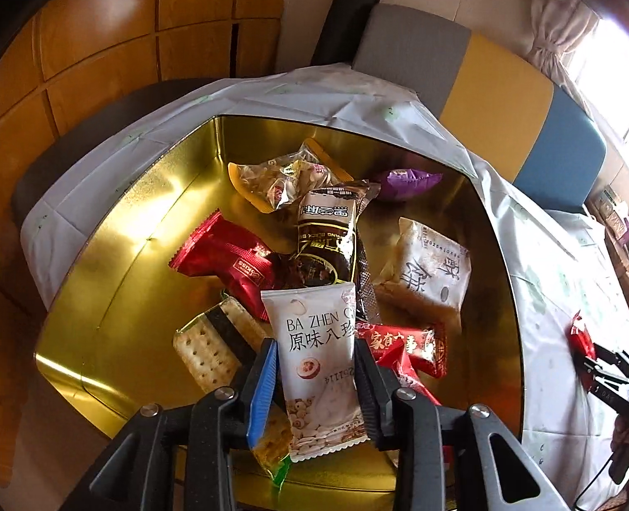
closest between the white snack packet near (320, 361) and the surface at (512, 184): the white snack packet near (320, 361)
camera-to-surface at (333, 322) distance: 4.5 inches
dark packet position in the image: (328, 244)
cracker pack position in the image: (212, 348)
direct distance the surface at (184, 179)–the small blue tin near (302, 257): not in frame
